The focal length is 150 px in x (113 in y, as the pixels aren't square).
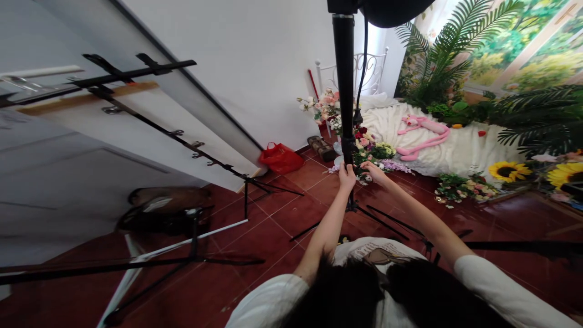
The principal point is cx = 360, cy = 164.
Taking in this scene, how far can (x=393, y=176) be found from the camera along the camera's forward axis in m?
2.226

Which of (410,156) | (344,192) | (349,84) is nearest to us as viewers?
(349,84)

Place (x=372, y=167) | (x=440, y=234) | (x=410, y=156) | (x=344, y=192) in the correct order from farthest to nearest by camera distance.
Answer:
(x=410, y=156), (x=372, y=167), (x=344, y=192), (x=440, y=234)

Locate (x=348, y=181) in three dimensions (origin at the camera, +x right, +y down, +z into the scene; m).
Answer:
(-0.038, 0.073, 0.468)

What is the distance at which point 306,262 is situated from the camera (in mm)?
275

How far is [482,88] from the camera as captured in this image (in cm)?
194.4

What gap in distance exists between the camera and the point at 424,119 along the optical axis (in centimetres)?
197.2

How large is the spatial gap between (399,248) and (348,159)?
0.378m

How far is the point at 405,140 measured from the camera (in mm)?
1846

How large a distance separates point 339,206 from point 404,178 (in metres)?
1.781

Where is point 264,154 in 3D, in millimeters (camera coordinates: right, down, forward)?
(-1157, -160, 1762)

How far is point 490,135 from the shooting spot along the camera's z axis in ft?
6.526

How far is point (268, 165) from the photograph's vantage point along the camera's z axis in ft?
6.307

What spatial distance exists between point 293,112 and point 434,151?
177.7 centimetres

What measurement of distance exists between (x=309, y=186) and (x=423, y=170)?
4.716 feet

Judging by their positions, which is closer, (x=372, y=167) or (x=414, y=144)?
(x=372, y=167)

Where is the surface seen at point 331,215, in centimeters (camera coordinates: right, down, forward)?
(-7.9, 18.2, 39.2)

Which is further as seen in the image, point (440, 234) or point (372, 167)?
point (372, 167)

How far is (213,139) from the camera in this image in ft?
3.044

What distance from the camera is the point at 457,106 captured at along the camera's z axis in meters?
1.966

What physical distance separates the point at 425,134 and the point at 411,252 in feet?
6.194

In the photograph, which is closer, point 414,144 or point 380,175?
point 380,175

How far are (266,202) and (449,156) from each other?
7.231 ft
